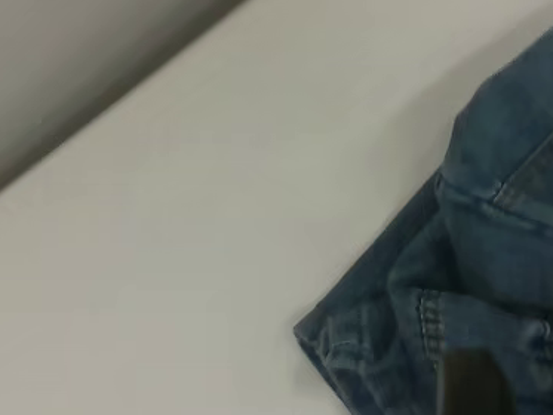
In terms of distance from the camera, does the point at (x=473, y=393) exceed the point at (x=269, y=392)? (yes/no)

No

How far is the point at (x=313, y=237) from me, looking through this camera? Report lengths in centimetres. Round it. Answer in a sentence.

It's about 43 cm away.

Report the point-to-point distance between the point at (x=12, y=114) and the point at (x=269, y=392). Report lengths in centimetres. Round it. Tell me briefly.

Looks like 20 cm.

